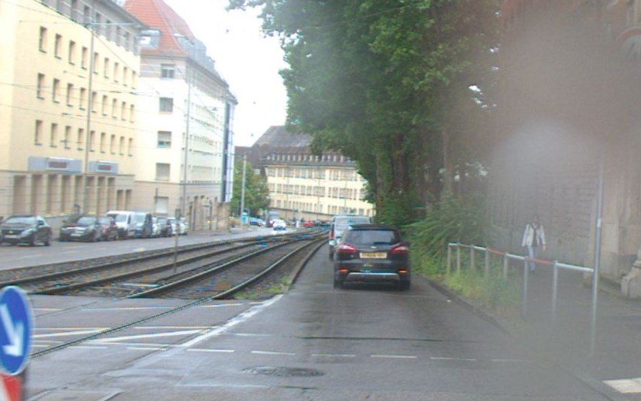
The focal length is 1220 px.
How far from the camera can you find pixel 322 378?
456 inches

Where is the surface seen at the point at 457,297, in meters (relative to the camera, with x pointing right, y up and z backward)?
(2.80, -1.89, -24.78)

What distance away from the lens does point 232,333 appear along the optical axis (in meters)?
16.5

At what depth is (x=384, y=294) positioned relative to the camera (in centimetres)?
2662

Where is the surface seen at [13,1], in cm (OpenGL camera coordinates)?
(-1729, 1077, -7211)

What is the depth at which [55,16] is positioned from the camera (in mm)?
80993

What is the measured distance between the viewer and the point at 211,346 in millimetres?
14294

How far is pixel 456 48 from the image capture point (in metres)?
36.8

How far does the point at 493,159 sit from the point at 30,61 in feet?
95.4

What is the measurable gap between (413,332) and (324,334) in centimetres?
125

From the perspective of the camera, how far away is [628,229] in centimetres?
2716

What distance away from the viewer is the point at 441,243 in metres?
35.9

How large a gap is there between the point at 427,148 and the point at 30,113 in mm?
35392

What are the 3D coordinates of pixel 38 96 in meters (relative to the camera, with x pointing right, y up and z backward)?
(-17.47, 6.20, -79.09)

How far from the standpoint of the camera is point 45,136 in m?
79.9
